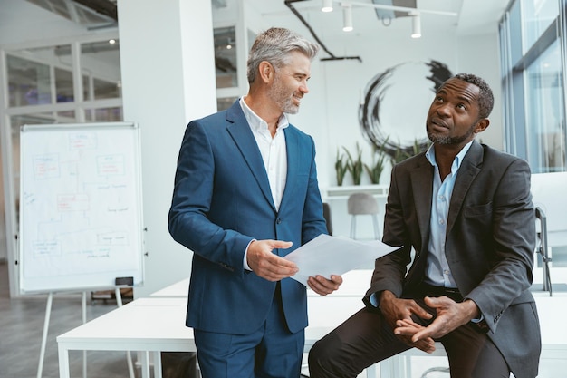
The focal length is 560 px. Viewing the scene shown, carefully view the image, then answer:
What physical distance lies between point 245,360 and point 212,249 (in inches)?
14.6

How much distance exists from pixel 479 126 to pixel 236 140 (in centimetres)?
87

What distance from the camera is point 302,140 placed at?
183cm

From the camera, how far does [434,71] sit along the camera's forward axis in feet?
31.1

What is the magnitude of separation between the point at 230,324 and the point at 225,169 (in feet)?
1.45

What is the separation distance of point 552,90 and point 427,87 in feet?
14.0

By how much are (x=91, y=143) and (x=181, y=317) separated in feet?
5.70

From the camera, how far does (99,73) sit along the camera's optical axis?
270 inches

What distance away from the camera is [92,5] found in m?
6.05

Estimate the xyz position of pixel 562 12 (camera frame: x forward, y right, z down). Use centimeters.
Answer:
(450, 223, -141)

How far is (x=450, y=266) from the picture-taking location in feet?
5.90

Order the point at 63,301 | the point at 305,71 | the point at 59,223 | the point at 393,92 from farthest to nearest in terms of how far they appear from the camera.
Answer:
the point at 393,92 > the point at 63,301 > the point at 59,223 > the point at 305,71

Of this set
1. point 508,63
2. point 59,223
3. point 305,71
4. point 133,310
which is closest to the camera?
point 305,71

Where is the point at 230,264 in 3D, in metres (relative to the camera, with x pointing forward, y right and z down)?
(1.51, -0.14, 0.20)

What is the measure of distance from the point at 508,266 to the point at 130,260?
8.13 feet

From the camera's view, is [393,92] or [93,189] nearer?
[93,189]

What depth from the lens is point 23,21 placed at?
6852 millimetres

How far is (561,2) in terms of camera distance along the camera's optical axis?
4.52 metres

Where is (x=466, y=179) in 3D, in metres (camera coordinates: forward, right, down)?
(1.83, 0.59, -0.03)

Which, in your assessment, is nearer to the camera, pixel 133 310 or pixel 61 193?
pixel 133 310

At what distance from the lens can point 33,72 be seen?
6902 millimetres

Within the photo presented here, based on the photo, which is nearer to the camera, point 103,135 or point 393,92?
point 103,135

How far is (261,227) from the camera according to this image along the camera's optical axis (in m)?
1.65
